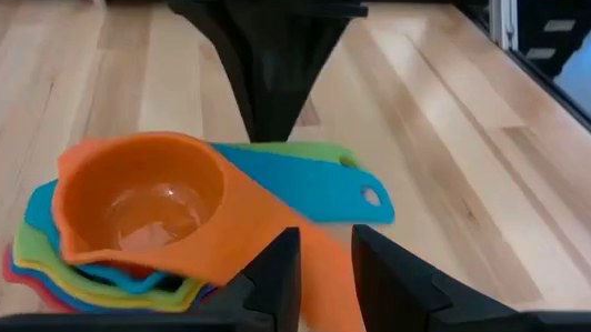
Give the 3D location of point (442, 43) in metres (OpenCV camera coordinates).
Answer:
(0.156, -0.129, 0.387)

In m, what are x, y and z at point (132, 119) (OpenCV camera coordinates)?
(-0.115, -0.033, 0.255)

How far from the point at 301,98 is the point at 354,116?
0.121m

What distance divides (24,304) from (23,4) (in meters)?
0.319

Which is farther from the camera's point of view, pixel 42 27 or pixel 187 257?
pixel 42 27

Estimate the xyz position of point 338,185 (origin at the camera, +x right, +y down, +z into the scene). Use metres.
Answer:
(0.019, 0.009, 0.157)

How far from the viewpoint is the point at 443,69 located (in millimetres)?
350

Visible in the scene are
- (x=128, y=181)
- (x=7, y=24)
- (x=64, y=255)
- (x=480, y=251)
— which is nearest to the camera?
(x=64, y=255)

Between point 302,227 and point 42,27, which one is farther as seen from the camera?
point 42,27

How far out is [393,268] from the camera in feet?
0.246

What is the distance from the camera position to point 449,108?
12.08 inches

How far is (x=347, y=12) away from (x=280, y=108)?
49 mm

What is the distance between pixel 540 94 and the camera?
337 millimetres

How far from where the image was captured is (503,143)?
282 mm

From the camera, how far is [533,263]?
208mm

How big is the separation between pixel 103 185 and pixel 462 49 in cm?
37.4

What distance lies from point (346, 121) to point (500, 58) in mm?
217

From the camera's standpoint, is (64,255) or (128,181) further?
(128,181)

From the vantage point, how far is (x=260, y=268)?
0.247 ft

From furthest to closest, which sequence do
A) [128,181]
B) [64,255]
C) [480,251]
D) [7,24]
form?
[7,24] → [480,251] → [128,181] → [64,255]

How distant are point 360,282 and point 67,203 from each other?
0.104 metres

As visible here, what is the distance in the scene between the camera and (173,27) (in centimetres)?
34.9

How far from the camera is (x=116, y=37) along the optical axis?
32.6cm
